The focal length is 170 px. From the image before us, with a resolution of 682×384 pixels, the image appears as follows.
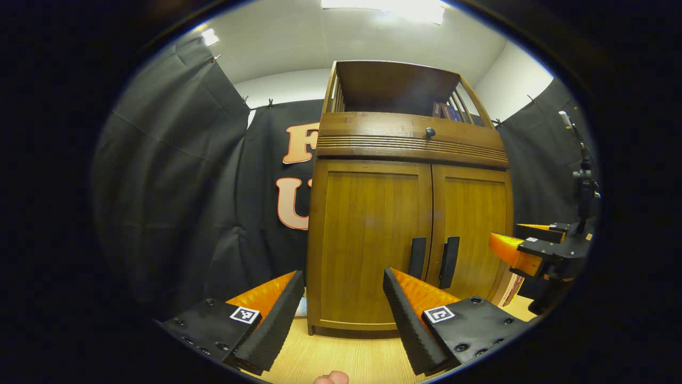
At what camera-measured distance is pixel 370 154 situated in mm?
383

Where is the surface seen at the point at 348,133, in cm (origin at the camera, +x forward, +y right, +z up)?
(40.4, 2.0, 17.5)

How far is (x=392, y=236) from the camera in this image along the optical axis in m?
0.356

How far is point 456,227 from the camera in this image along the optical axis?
0.339m

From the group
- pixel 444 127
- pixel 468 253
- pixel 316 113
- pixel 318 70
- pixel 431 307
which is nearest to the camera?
pixel 431 307

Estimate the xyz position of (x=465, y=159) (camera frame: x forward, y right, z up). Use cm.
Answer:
(34.6, 32.3, 10.3)

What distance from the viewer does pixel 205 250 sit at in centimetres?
63.4

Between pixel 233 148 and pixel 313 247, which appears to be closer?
pixel 313 247

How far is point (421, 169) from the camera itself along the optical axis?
14.48 inches

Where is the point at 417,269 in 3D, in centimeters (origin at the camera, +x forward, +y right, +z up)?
(30.2, 16.4, -17.8)

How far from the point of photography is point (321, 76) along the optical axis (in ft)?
3.999

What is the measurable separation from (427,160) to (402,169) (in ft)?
0.239

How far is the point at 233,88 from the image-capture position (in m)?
0.736

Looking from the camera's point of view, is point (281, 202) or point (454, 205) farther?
point (281, 202)

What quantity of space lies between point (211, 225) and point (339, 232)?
763mm

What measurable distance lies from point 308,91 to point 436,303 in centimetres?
150.7

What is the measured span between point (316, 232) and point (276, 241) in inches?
27.87

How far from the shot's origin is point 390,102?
77.8cm

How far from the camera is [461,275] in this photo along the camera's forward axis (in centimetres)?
31.7

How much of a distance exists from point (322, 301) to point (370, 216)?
0.902ft

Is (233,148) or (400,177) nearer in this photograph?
(400,177)

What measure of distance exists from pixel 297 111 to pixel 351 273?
1167 mm

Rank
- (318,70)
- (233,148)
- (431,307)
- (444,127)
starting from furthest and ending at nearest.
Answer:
(318,70) → (233,148) → (444,127) → (431,307)
